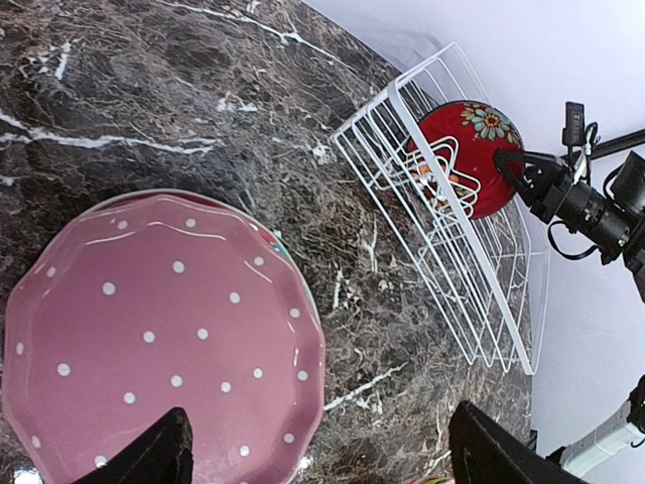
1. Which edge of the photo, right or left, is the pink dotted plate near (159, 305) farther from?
Right
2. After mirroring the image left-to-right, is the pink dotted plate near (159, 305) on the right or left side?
Right
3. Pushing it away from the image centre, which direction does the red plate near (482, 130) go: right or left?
Right
